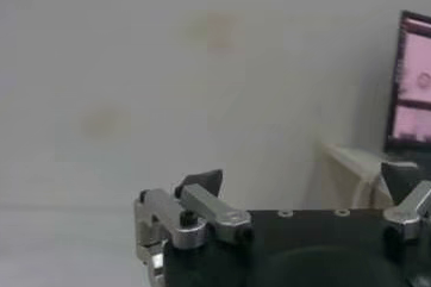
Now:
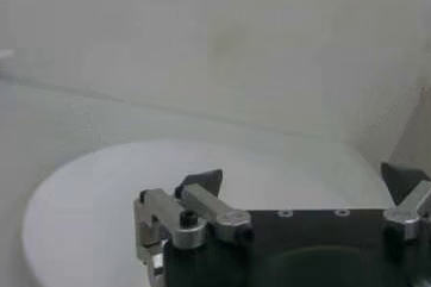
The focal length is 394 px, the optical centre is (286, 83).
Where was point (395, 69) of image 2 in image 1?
[287, 135]
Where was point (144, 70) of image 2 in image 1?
[3, 166]
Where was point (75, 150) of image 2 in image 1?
out of view
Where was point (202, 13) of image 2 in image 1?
[70, 97]
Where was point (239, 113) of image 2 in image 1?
[121, 201]
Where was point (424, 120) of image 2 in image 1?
[322, 184]
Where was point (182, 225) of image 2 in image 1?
on the gripper
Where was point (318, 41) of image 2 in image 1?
[202, 114]
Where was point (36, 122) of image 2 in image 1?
out of view
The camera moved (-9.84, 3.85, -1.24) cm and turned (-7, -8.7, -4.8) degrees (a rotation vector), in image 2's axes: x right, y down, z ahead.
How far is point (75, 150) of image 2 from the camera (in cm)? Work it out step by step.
Same point in image 1: out of view, so can't triangulate
Estimated depth ≈ 47.2 cm
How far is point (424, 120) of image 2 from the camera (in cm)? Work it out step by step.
Same point in image 1: (322, 184)
Lens distortion: small
Corrected for the turn = (322, 184) rotated by (7, 8.7, 4.8) degrees = (375, 141)
Parallax in x = 375 − 424 = -49 px
Pixels from centre = 375 − 286 = 89 px
Depth = (focal length × move right − pixels from centre × move ahead) / parallax = (394 × (-9.84) − 89 × (-1.24)) / (-49) = (-3876.96 − (-110.36)) / (-49) = -3766.6 / (-49) = 76.9 cm
